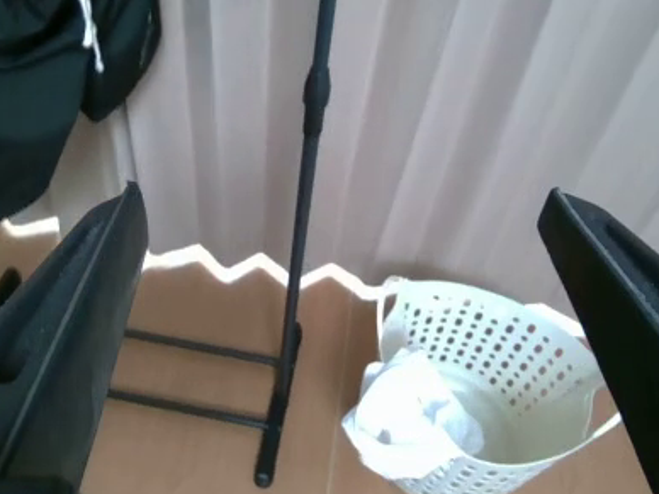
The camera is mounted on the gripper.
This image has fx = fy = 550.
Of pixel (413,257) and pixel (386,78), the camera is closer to pixel (386,78).
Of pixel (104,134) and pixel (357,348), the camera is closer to pixel (104,134).
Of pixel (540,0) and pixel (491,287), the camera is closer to pixel (540,0).
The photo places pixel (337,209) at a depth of 1.4 m.
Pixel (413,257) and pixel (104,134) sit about 0.8 m from each other.
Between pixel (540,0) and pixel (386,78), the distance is 0.3 m.
